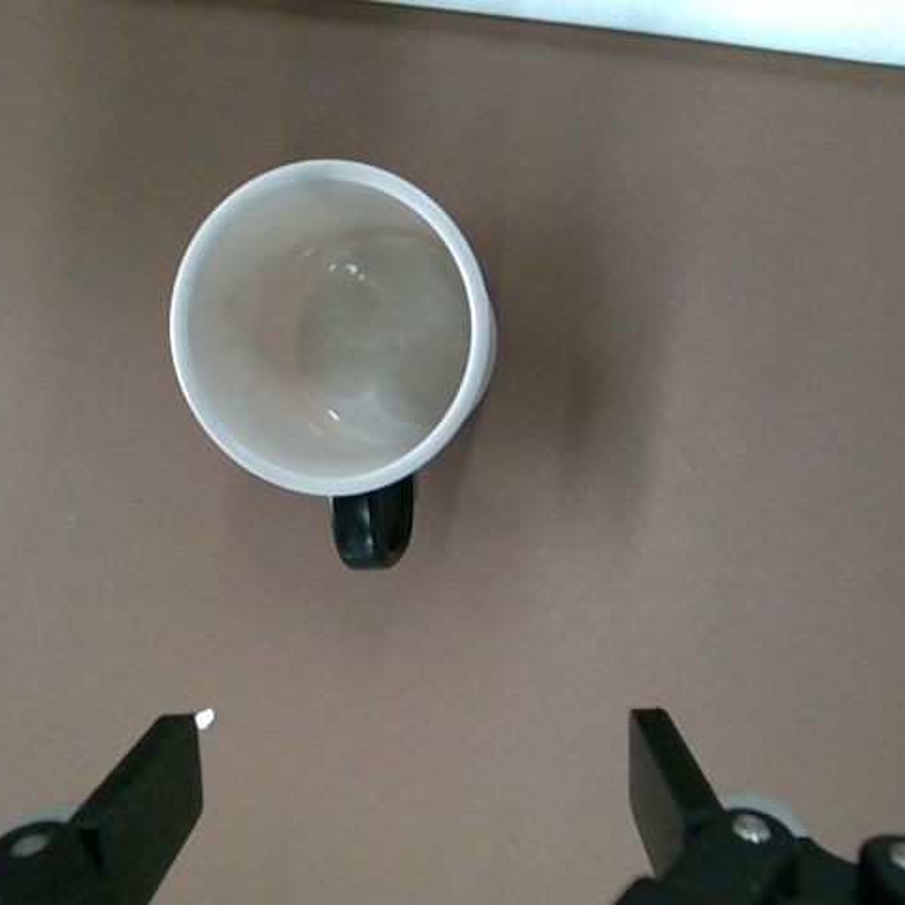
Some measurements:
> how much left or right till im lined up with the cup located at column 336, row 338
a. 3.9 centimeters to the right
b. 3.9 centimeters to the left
b
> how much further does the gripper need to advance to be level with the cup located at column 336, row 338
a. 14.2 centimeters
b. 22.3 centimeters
a
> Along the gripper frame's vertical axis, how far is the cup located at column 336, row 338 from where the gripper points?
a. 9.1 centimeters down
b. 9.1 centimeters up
b
